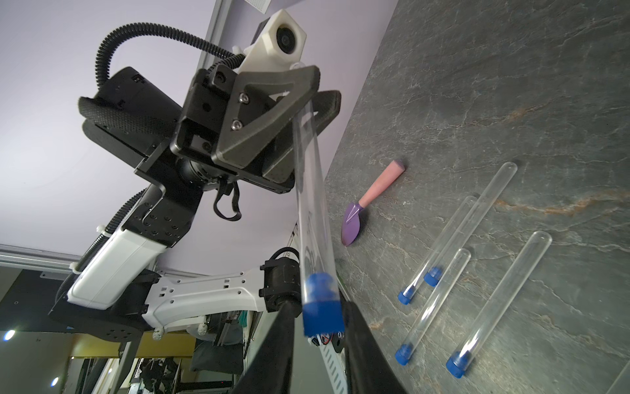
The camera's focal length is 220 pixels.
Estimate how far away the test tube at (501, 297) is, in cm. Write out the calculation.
True size ≈ 15.9 cm
Edges: (451, 373), (545, 232)
Size in the image = √((545 − 451)² + (373 − 232)²) = 169 px
Distance = focal length × true size / size in the image = 220 × 15.9 / 169 = 20.7 cm
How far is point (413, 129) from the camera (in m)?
0.39
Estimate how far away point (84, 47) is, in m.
0.46
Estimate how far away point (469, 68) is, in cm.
32.3
